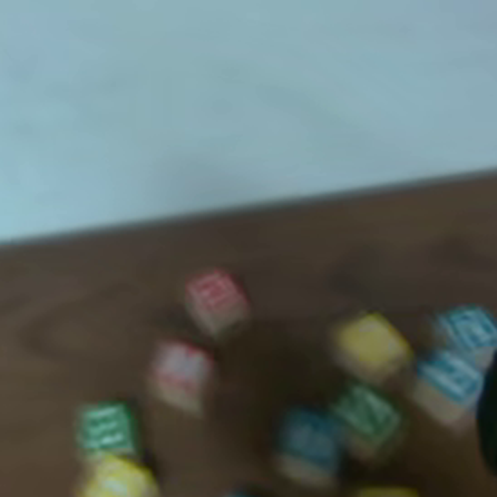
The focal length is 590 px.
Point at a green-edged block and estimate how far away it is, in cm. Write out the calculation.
Position in the image: (106, 434)
Opposite edges: (78, 431), (134, 429)
Apparent size = √((134 − 78)² + (431 − 429)²) = 56 px
Actual size ≈ 3.5 cm
Depth = focal length × actual size ÷ apparent size = 590 × 3.5 ÷ 56 = 36.9 cm
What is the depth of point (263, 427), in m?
0.381
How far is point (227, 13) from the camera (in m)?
0.392
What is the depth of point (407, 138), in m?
0.484
